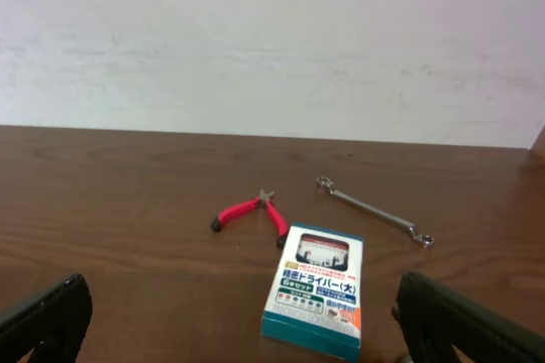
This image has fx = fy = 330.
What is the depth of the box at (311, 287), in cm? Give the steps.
Physical size ≈ 7.3 cm
Endpoints: (275, 277), (359, 301)
Size in the image = √((359 - 275)² + (301 - 277)²) = 87 px
Depth = focal length · physical size / size in the image = 330 · 7.3 / 87 = 27.7 cm
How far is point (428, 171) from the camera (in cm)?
52.6
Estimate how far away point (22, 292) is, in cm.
29.4
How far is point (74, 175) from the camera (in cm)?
47.0
